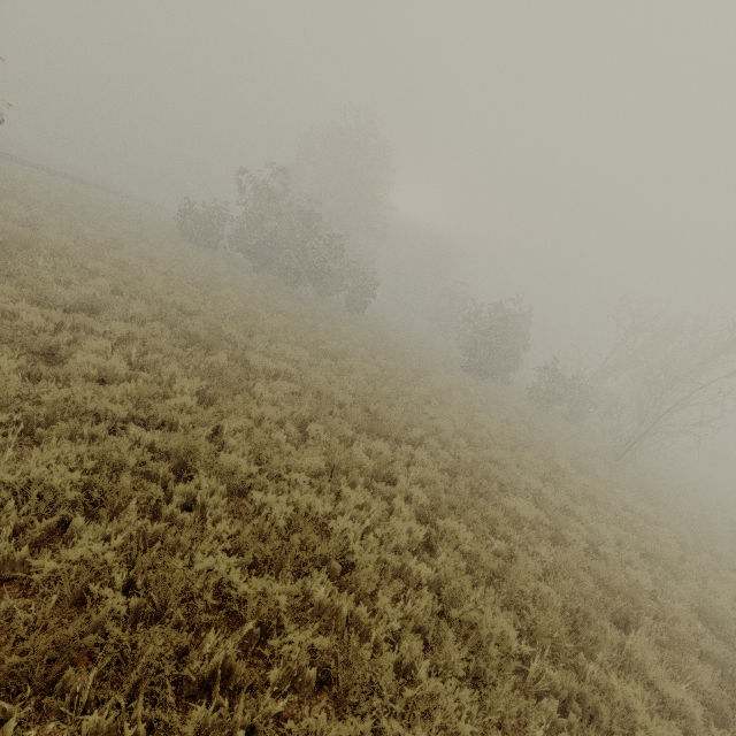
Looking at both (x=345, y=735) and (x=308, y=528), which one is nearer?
(x=345, y=735)

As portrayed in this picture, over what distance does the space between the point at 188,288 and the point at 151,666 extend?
13.9 metres

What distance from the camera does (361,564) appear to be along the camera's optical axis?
16.0 ft

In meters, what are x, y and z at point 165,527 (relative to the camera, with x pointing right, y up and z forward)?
(-2.47, -1.94, 4.48)

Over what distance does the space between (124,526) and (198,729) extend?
6.51 ft

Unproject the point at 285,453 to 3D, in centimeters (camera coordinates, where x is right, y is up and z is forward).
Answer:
(-148, -155, 664)

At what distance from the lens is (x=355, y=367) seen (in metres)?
14.0

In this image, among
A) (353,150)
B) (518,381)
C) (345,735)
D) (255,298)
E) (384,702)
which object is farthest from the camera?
(518,381)

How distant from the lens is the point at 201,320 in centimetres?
1118

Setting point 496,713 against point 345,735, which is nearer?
point 345,735

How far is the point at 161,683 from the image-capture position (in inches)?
109

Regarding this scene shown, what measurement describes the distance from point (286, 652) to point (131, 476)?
2.83m

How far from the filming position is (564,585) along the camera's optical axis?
615cm

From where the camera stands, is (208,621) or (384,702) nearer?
(384,702)

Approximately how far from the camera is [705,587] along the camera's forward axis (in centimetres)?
888

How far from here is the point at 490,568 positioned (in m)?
6.22

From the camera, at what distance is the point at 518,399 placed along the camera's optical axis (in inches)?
1025

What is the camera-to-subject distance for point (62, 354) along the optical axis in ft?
21.9

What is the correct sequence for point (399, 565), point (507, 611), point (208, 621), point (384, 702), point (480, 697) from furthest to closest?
point (507, 611)
point (399, 565)
point (480, 697)
point (208, 621)
point (384, 702)

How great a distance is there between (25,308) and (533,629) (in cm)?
1029

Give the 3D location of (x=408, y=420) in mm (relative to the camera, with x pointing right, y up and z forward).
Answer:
(1184, -1517, 10672)
